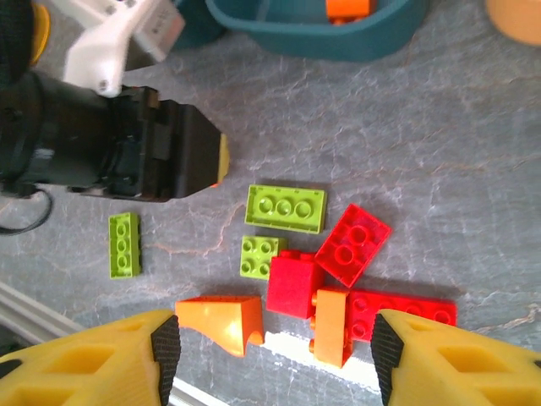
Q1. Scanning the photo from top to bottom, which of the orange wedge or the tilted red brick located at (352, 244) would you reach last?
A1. The orange wedge

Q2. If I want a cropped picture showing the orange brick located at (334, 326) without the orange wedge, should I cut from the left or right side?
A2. Left

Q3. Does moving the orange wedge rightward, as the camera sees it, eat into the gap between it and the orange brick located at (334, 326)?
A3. Yes

